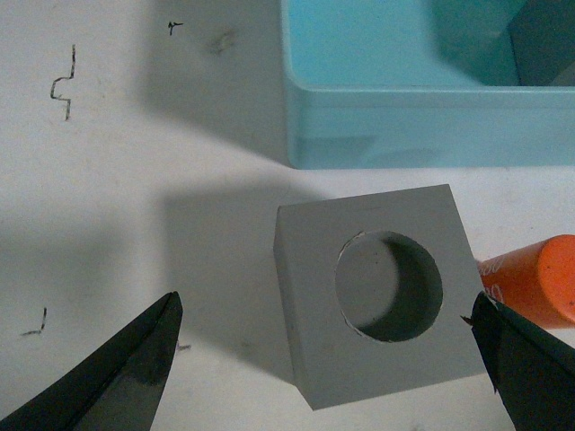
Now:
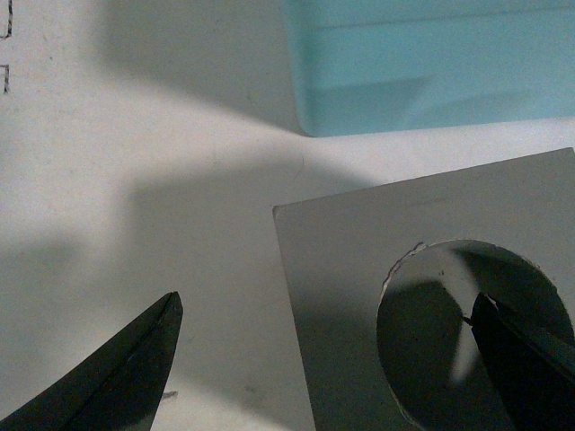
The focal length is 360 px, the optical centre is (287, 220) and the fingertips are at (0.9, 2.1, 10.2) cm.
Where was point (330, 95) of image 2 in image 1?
[312, 143]
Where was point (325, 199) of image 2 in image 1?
[308, 204]
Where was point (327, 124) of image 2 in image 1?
[309, 161]
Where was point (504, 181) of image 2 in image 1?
[410, 200]
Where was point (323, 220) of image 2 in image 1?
[306, 215]
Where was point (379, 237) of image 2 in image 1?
[338, 226]
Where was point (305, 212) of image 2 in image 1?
[296, 210]
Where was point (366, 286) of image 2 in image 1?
[329, 254]
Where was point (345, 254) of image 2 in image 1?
[318, 235]
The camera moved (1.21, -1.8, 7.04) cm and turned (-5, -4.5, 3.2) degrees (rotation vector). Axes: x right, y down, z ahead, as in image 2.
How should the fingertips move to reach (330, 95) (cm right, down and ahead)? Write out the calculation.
In image 1: (312, 143)
Lens distortion: small, but the parallax is too slight for a reliable depth
Depth ~ 14.7 cm
Right of the camera = (x - centre x) * depth / focal length = (330 - 287) * 14.7 / 360 = 1.8 cm
Down from the camera = (y - centre y) * depth / focal length = (95 - 220) * 14.7 / 360 = -5.1 cm
Offset = (right, down, depth) - fingertips = (1.8, -5.1, 14.7) - (0.9, 2.1, 10.2) = (0.9, -7.2, 4.5) cm
If I closed now, would that point be between the fingertips? no
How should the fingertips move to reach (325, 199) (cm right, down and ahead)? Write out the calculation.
In image 1: (308, 204)
Lens distortion: small
Without the rotation = (308, 204) rotated by (5, 4.5, -3.2) degrees = (335, 170)
Disparity in y = 170 - 199 = -29 px
Pixels from centre = 170 - 220 = -50 px
Depth = (focal length * move down - pixels from centre * move ahead) / disparity = (360 * (-1.8) - (-50) * 7.04) / (-29) = (-648 - (-352)) / (-29) = -296 / (-29) = 10.2 cm
Right of the camera = (x - centre x) * depth / focal length = (325 - 287) * 10.2 / 360 = 1.1 cm
Down from the camera = (y - centre y) * depth / focal length = (199 - 220) * 10.2 / 360 = -0.6 cm
Offset = (right, down, depth) - fingertips = (1.1, -0.6, 10.2) - (0.9, 2.1, 10.2) = (0.2, -2.7, 0.0) cm
If I closed now, would that point be between the fingertips? no
